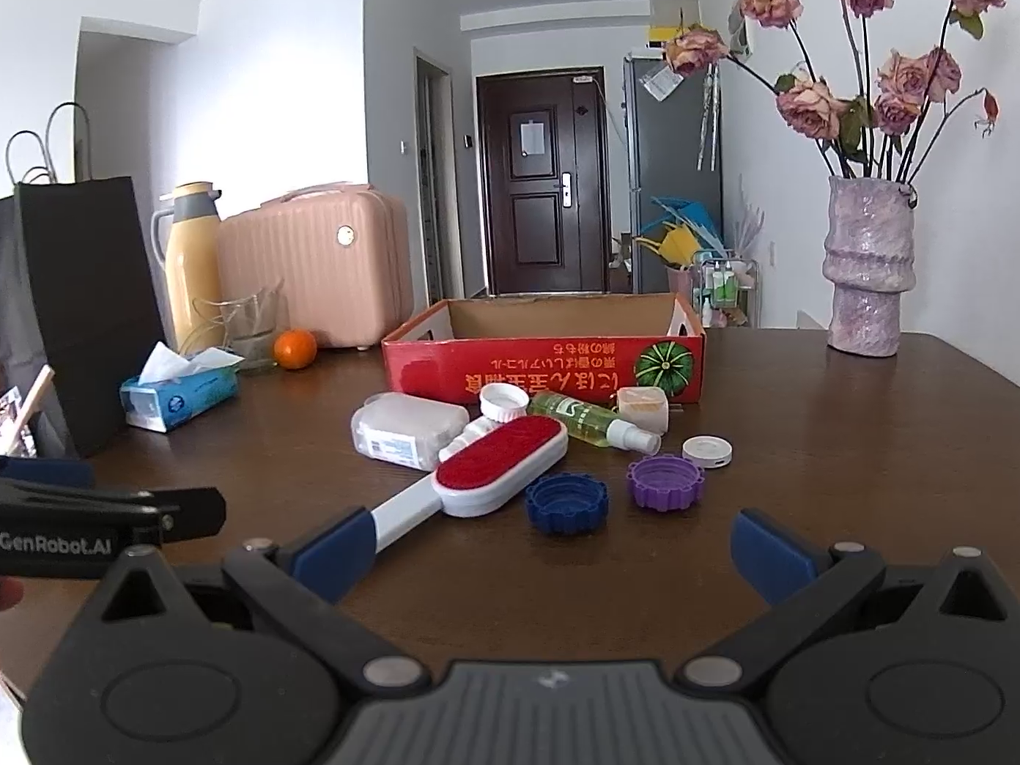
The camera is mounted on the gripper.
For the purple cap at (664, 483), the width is 0.052 meters.
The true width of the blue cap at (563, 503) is 0.052 meters.
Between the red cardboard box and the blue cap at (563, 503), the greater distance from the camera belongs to the red cardboard box.
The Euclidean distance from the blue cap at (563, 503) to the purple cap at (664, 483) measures 0.070 meters.
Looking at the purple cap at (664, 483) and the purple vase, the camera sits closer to the purple cap.
